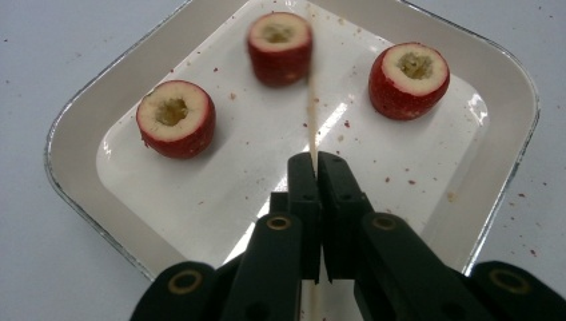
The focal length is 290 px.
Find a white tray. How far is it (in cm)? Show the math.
Pixel: (174, 210)
Edge pixels: (48, 140), (531, 132)
Apparent span = √((531 - 48)² + (140 - 132)²) = 483 px
Physical span ≈ 17.8 cm
Distance = focal length · physical span / apparent span = 290 · 17.8 / 483 = 10.7 cm
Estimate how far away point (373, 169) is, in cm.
11.7
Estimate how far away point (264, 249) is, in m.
0.060
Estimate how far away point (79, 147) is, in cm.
11.4
